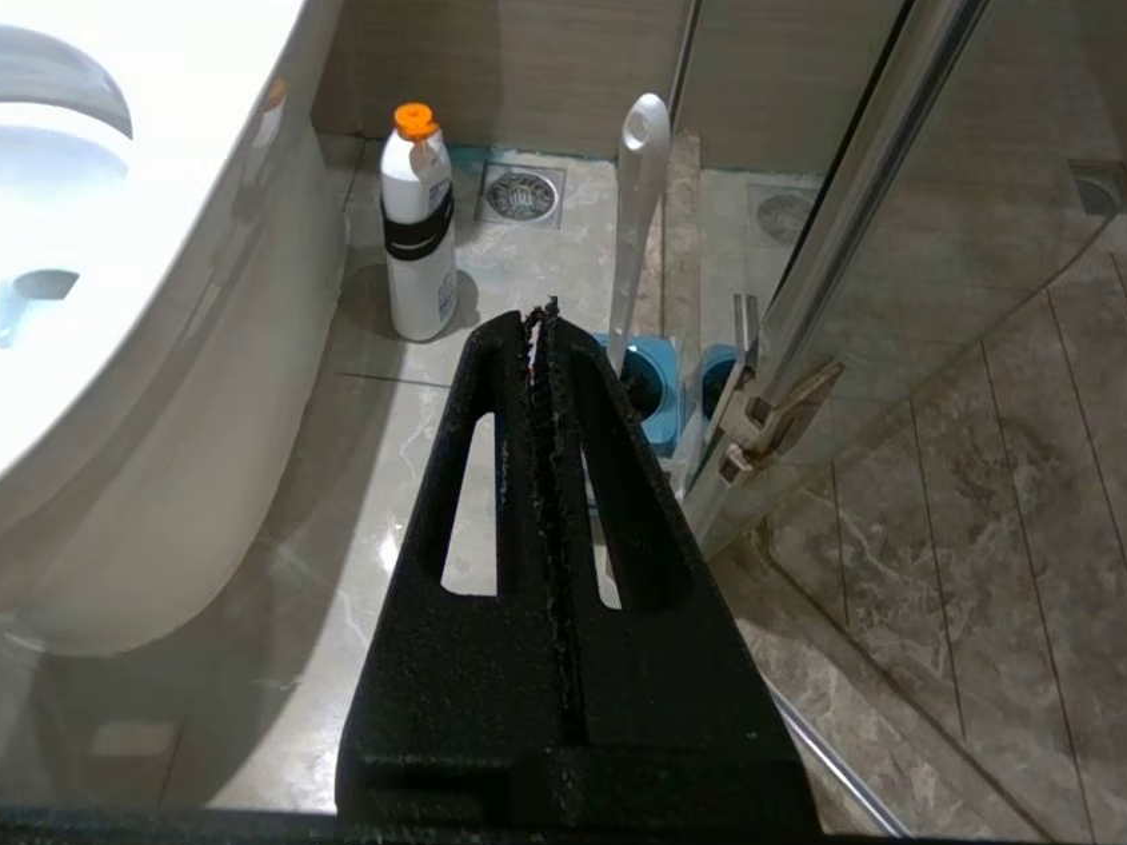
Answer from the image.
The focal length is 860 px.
Hey, how wide's the white bottle?
2.6 in
What's the distance from my viewpoint to the white bottle?
30.5 in
